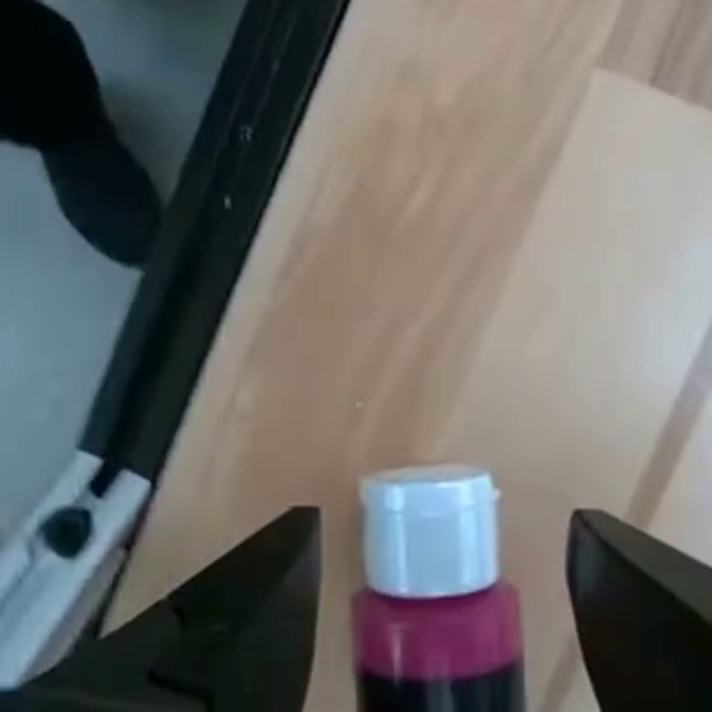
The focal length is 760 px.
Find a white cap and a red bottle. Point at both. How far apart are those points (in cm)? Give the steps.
White cap: at (429, 502), depth ~ 13.6 cm
Red bottle: at (434, 605), depth ~ 13.6 cm
Gap in the image plane ~ 1.8 cm
Depth gap = 13.6 - 13.6 = 0.0 cm
Distance = sqrt(gap in the image plane**2 + depth gap**2) = sqrt(1.8**2 + 0.0**2) = 1.8 cm
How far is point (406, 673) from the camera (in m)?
0.14
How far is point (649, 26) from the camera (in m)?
0.16
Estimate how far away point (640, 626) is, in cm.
8.3
